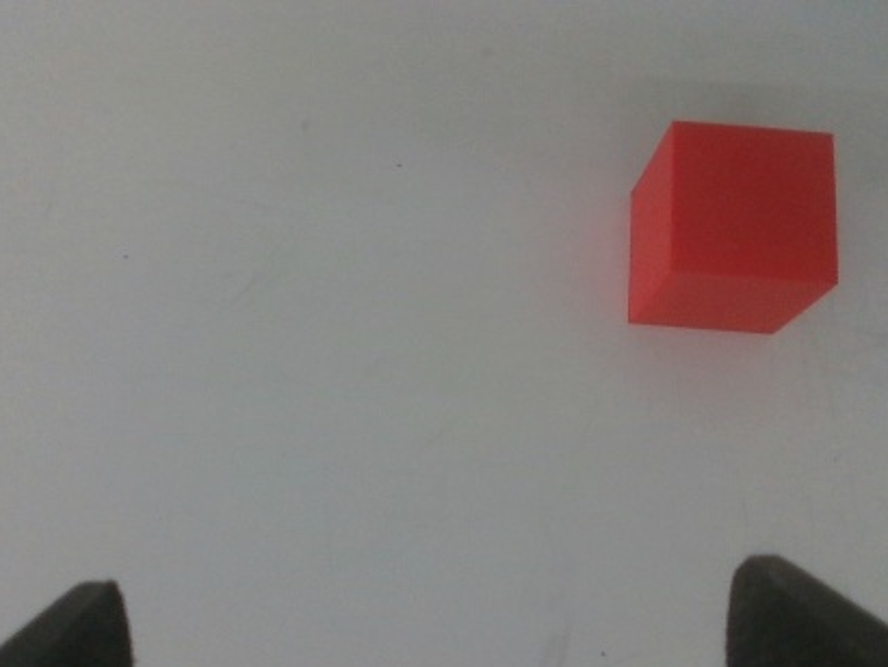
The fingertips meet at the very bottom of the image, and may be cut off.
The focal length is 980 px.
<question>Tell me how to nudge the arm so it's aiming right at the red cube. (in mm)</question>
<answer>right by 93, then up by 8</answer>
